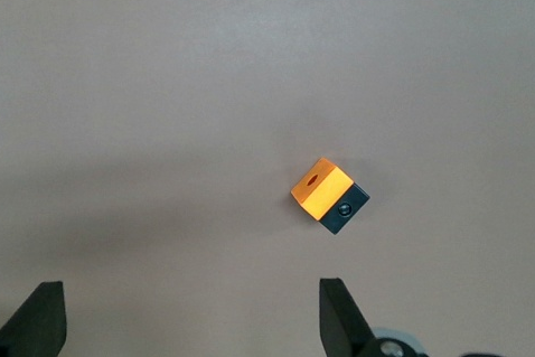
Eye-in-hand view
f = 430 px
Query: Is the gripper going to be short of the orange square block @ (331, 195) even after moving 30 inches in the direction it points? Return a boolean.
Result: false
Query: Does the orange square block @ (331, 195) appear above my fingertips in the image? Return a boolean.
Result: true
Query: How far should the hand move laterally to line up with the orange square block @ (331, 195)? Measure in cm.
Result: right by 16.2 centimetres
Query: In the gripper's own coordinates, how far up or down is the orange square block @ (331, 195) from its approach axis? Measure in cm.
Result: down by 7.7 centimetres
